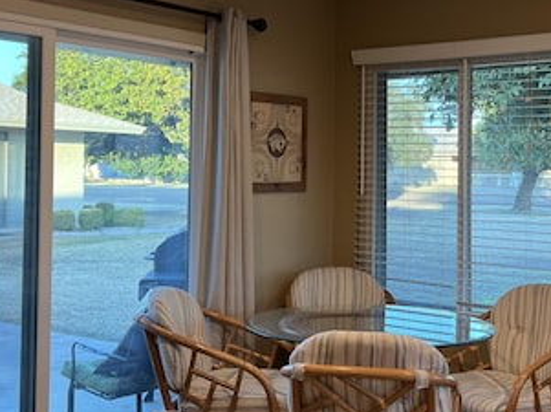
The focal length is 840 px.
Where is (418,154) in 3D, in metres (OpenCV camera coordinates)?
(0.80, -0.29, 4.69)

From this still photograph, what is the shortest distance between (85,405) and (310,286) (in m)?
1.28

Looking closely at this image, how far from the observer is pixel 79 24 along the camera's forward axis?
3656 millimetres

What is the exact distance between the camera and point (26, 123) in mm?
3586

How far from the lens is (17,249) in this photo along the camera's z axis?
3.60 m

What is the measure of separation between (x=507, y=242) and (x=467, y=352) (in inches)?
23.7

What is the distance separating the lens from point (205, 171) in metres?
4.17

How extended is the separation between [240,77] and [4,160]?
122 cm

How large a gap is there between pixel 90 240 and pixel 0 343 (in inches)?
23.0

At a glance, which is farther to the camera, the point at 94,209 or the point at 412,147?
the point at 412,147

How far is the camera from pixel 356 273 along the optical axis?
4.61m

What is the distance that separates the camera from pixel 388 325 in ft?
12.5

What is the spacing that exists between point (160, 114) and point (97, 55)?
1.42 ft

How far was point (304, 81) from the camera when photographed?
4.79 metres

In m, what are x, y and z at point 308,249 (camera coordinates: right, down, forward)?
(0.19, 0.25, 4.86)

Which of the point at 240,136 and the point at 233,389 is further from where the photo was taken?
the point at 240,136

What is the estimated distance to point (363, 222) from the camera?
16.1 feet

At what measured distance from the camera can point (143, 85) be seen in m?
4.05

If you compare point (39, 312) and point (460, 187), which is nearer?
point (39, 312)

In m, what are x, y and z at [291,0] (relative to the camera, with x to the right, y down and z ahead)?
(0.09, -1.15, 4.68)

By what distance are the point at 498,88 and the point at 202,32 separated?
1560 millimetres
